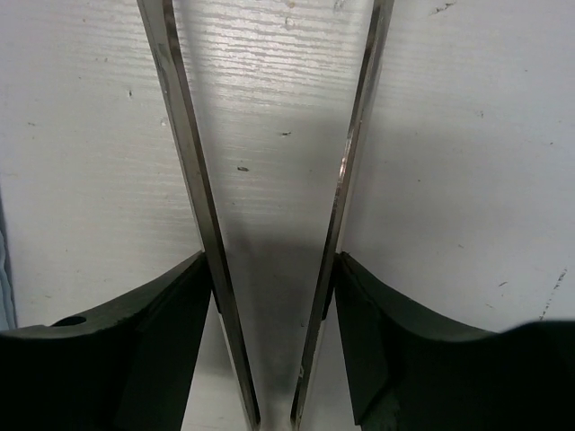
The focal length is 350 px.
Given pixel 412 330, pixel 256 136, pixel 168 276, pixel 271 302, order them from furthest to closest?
pixel 271 302 > pixel 256 136 > pixel 168 276 > pixel 412 330

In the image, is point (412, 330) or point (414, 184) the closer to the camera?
point (412, 330)

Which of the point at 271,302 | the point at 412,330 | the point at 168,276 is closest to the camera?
the point at 412,330

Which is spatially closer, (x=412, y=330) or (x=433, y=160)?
(x=412, y=330)

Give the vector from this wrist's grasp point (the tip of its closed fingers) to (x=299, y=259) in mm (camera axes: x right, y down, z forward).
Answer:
(11, 0, 0)

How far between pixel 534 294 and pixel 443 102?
93 millimetres

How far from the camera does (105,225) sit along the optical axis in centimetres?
14.8

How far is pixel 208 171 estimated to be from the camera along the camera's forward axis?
0.459 feet

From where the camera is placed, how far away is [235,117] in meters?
0.13

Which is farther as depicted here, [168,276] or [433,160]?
[433,160]

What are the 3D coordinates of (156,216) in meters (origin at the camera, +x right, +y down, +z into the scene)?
(-0.055, -0.002, 0.146)

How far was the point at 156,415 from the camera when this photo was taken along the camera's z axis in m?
0.09

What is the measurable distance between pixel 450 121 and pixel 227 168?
0.285 ft

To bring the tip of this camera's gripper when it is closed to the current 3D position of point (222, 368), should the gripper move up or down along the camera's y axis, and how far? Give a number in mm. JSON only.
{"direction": "down", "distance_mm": 54}

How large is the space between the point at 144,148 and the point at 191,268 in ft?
0.17

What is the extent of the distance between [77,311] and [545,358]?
0.18 metres

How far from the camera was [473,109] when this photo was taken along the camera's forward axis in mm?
130

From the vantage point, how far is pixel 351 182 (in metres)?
0.14

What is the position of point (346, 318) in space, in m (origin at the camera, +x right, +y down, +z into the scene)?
(0.021, 0.034, 0.124)

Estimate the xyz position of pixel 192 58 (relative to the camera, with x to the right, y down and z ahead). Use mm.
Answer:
(-35, -59, 128)

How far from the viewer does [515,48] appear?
0.12m

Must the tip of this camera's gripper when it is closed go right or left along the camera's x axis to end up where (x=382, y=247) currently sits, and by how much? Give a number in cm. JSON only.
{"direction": "right", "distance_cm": 4.6}

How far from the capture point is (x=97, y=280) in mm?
156

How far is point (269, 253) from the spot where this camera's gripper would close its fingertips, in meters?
0.003

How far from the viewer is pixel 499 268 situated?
0.15 meters

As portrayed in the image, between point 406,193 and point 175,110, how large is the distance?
9.5 cm

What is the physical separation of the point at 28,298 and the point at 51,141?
75 mm
